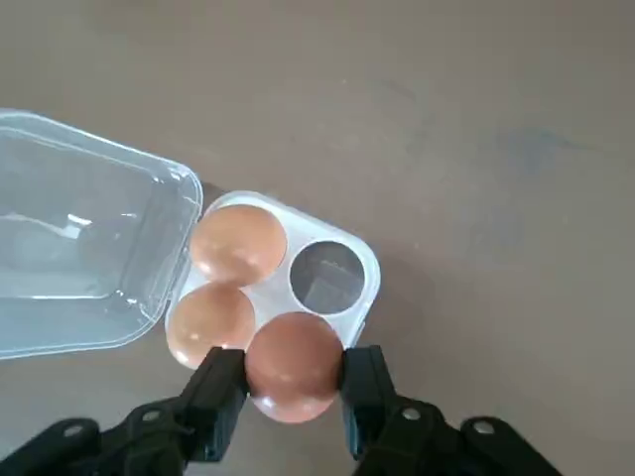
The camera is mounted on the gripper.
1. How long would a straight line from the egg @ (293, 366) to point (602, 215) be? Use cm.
21.0 cm
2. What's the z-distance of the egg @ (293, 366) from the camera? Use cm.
12.2 cm
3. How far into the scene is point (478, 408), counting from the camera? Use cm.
24.1 cm
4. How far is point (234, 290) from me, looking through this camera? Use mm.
209 mm
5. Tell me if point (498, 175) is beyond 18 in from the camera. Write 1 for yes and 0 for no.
0
